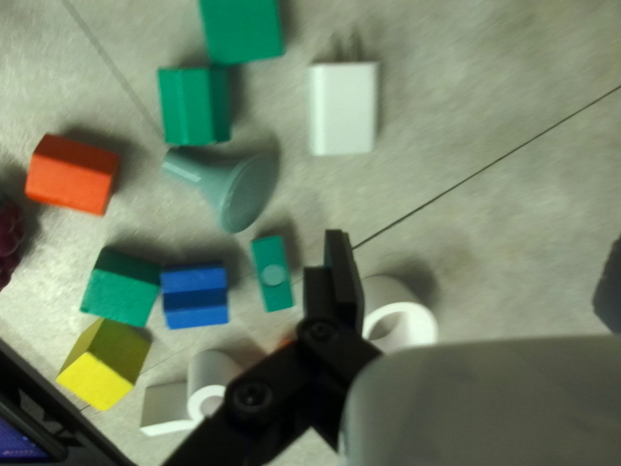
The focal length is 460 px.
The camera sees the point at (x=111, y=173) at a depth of 25 centimeters.
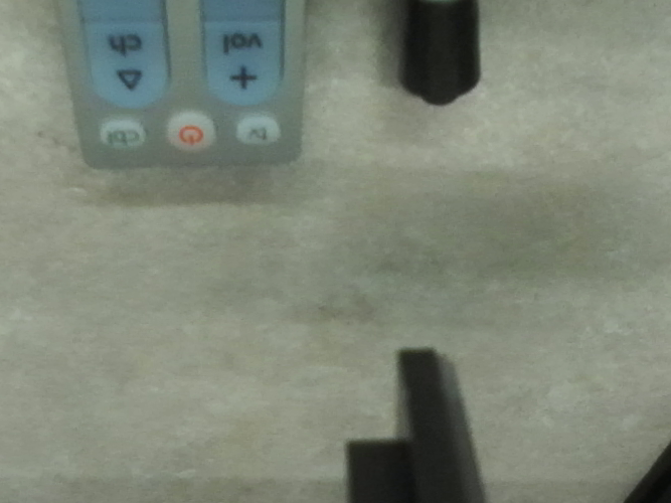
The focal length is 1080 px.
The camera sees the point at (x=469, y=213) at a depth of 29 centimeters.
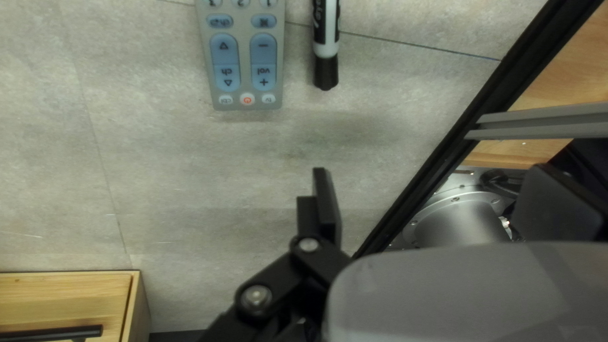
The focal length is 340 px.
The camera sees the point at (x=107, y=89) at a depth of 23 centimeters.
